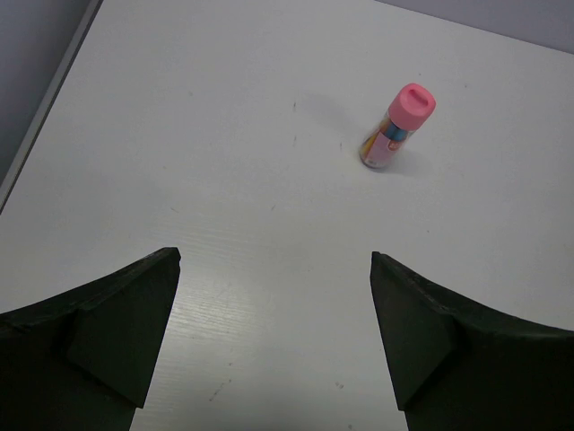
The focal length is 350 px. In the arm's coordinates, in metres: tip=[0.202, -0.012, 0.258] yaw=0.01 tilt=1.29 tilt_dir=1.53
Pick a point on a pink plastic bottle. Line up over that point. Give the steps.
Pink plastic bottle: at (413, 105)
Going straight down, the gripper lands at: (236, 323)
Gap right in the picture ≈ 0.163 m
Gap up in the picture ≈ 0.212 m
Picture right, in the arm's axes = (cos(yaw), sin(yaw)) = (cos(0.01), sin(0.01)) = (1.000, 0.010)
Picture up, in the arm's axes = (-sin(yaw), cos(yaw)) = (-0.010, 1.000)
Move = gap right · picture right + gap up · picture up = 0.163 · (1.000, 0.010) + 0.212 · (-0.010, 1.000) = (0.161, 0.214) m
Target = tip + move = (0.202, -0.012) + (0.161, 0.214) = (0.363, 0.202) m
Length of the move = √(0.161² + 0.214²) = 0.268 m
Already lined up (within 0.02 m)? 0.268 ≥ 0.02, so no
